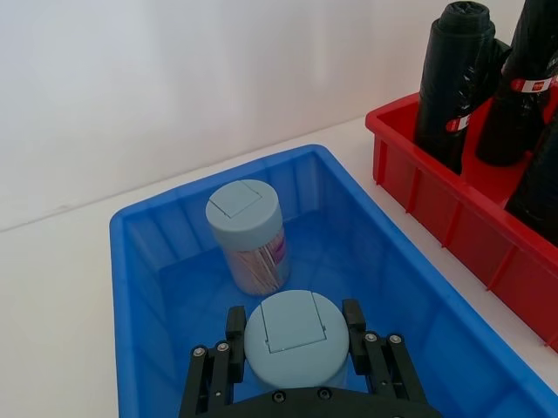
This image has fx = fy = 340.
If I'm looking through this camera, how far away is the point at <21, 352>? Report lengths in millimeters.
259

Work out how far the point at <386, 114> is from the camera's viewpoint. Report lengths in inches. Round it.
12

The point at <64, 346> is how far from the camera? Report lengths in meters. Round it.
0.26

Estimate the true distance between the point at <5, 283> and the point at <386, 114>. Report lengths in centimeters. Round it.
38

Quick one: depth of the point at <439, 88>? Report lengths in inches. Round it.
9

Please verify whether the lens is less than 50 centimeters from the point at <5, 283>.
yes

